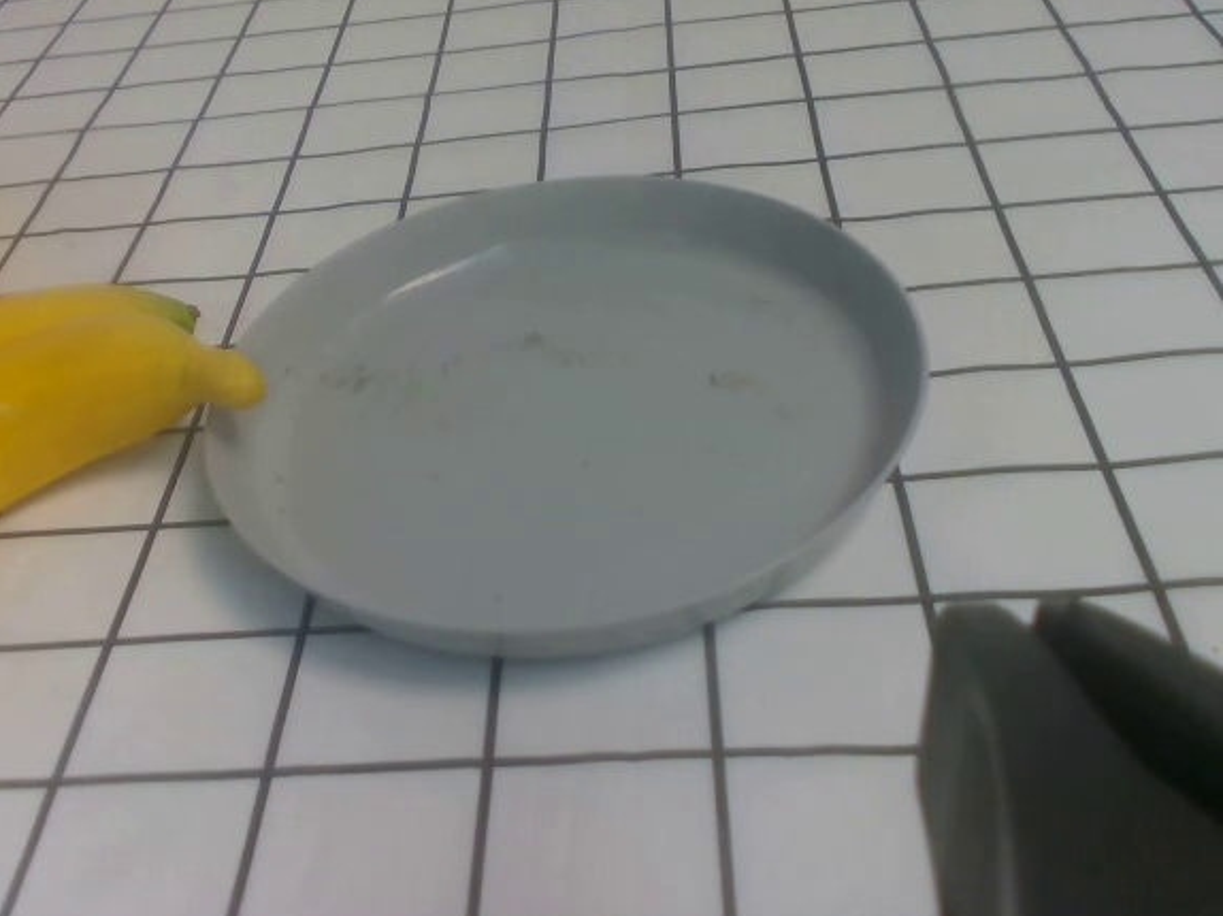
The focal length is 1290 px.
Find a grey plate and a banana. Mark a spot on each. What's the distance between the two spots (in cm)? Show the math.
Grey plate: at (572, 416), depth: about 35.3 cm
Banana: at (75, 393), depth: about 34.4 cm
Difference across the image: about 13.2 cm
Depth difference = 35.3 - 34.4 = 0.9 cm
Straight-line distance = sqrt(difference across the image^2 + depth difference^2) = sqrt(13.2^2 + 0.9^2) = 13.2 cm
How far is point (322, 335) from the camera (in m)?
0.393
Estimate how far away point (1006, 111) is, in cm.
44.8
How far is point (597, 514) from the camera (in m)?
0.324
